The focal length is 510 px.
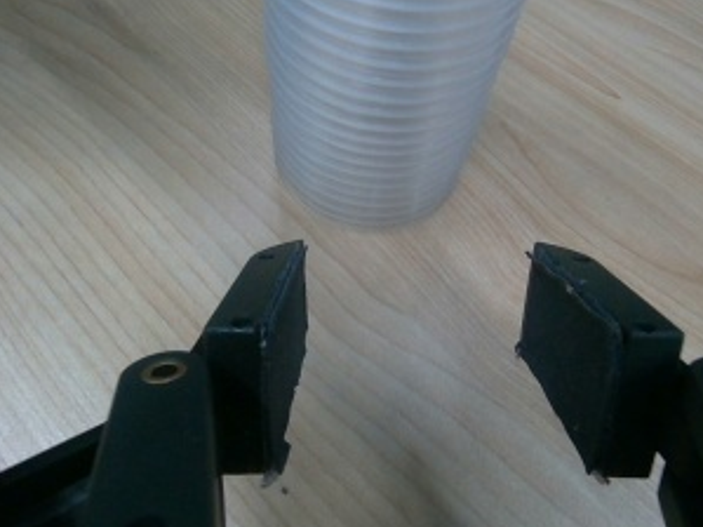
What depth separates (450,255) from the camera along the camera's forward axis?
0.18 meters

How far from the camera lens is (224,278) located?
16.7 cm

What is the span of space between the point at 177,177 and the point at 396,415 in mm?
113

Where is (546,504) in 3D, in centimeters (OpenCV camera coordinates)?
(5.4, 6.7, 13.9)

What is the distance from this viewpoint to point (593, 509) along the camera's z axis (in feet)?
0.46

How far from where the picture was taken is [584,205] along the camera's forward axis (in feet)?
0.64

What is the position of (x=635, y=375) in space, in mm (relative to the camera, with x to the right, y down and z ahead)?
(40, 16, 71)

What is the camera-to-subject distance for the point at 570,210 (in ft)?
0.63

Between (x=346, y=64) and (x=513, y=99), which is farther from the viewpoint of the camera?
(x=513, y=99)

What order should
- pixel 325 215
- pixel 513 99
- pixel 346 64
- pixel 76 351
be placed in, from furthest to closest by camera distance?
pixel 513 99 > pixel 325 215 > pixel 76 351 > pixel 346 64

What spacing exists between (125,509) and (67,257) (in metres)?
0.14

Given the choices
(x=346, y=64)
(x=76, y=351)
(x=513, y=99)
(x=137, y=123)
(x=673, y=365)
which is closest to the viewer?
(x=673, y=365)

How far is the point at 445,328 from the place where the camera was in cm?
16.4

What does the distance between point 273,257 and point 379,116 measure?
56 mm

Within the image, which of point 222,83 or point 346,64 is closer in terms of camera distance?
point 346,64

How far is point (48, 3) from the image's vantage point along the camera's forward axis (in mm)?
229

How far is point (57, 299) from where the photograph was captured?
0.16 meters

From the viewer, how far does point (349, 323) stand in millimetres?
162

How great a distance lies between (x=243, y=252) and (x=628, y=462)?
0.423 feet

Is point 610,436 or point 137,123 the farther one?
point 137,123

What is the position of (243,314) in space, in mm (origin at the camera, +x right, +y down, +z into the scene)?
(-16, 8, 77)

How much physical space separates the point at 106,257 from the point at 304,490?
96 mm

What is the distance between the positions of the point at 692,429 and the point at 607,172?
0.16 metres
